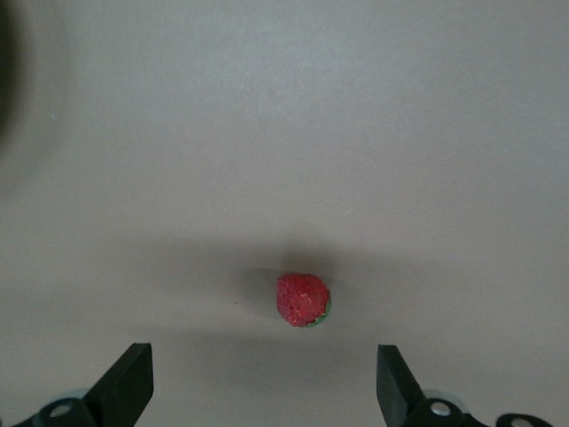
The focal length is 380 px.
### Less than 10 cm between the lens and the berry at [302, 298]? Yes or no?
No

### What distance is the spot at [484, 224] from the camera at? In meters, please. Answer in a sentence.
From the viewpoint of this photo, the spot at [484, 224] is 0.235 m away.

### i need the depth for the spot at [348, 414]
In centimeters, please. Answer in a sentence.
Measured from the camera, the spot at [348, 414] is 25.3 cm away.

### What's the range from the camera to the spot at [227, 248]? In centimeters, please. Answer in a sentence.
Measured from the camera, the spot at [227, 248] is 24.0 cm away.

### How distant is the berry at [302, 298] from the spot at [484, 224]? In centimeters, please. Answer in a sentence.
The real-world distance between the spot at [484, 224] and the berry at [302, 298] is approximately 12.4 cm.

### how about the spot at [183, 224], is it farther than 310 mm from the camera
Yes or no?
No

